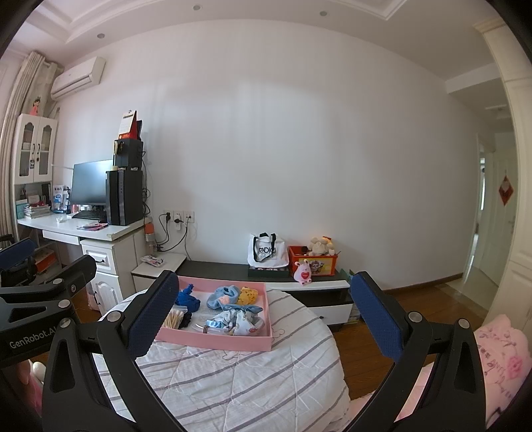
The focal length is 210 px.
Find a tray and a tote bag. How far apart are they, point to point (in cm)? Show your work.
Tray: pixel (189, 336), depth ≈ 35.8 cm
Tote bag: pixel (266, 251), depth ≈ 147.4 cm
Offset across the image ≈ 18.1 cm
Depth offset = 147.4 - 35.8 = 111.6 cm
Total distance = √(offset across the image² + depth offset²) = √(18.1² + 111.6²) = 113.1 cm
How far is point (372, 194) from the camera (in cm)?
156.0
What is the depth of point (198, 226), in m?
1.549
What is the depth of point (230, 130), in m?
1.434
